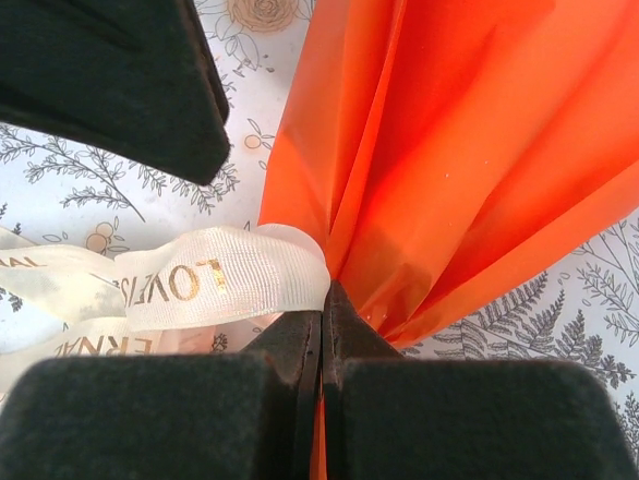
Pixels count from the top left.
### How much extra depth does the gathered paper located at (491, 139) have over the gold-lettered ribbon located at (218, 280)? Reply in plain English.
The range offset of the gathered paper located at (491, 139) beyond the gold-lettered ribbon located at (218, 280) is 37 millimetres.

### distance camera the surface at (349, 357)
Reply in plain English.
The range from the camera to the surface at (349, 357) is 82 millimetres.

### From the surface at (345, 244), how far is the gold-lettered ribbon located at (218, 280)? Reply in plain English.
The 3D distance between the surface at (345, 244) and the gold-lettered ribbon located at (218, 280) comes to 63 millimetres.

